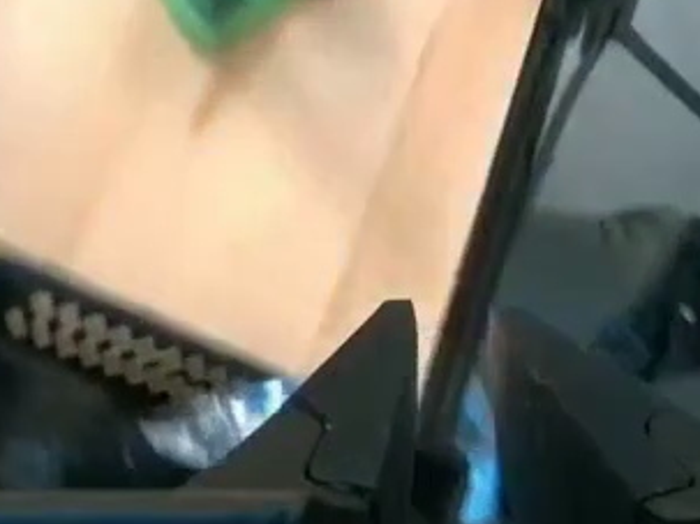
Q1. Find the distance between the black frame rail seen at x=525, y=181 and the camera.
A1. 33.7 centimetres.

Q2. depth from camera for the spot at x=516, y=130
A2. 33.6 centimetres.

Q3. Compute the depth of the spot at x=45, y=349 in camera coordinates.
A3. 21.0 centimetres.

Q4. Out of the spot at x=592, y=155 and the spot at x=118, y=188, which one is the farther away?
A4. The spot at x=592, y=155.

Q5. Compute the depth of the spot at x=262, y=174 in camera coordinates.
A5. 26.6 centimetres.

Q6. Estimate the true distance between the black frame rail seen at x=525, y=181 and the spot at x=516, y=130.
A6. 2.4 centimetres.

